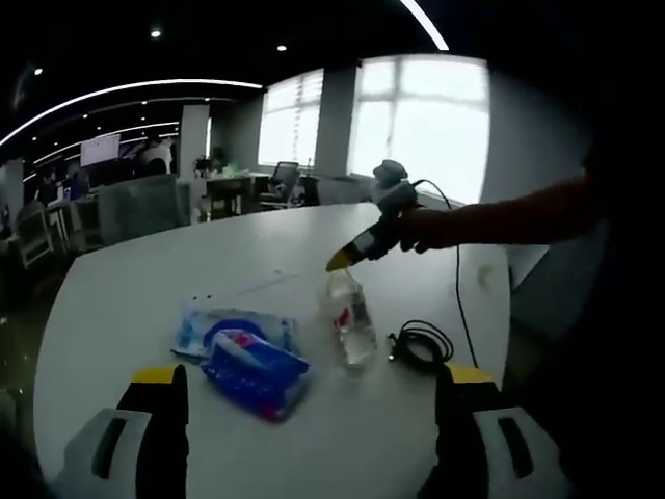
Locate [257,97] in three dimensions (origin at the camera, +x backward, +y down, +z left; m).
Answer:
(-3.469, -3.413, 1.420)

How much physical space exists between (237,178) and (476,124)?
282.9 cm

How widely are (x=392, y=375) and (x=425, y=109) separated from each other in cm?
236.5

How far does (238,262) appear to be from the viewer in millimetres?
581

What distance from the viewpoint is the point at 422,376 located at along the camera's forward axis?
30.2cm

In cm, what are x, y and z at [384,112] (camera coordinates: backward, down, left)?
(-200.9, -168.2, -66.8)

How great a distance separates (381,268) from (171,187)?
1.043 m

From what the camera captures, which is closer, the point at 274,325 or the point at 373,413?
the point at 373,413

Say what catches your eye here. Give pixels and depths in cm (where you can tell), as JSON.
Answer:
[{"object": "white table", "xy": [155, 281], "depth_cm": 46.4}, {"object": "clear plastic bottle", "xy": [351, 318]}, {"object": "coiled black cable", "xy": [421, 343]}]

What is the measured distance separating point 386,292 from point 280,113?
3.979 metres

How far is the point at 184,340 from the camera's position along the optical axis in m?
0.325

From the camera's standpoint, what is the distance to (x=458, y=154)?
159.7cm

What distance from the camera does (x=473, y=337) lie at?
403 millimetres

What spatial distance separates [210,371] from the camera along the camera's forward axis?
0.889 feet

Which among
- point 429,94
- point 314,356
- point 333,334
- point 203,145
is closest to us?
point 314,356

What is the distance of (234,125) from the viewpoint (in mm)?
4207

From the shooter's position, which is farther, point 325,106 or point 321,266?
point 325,106

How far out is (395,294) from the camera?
50.0cm
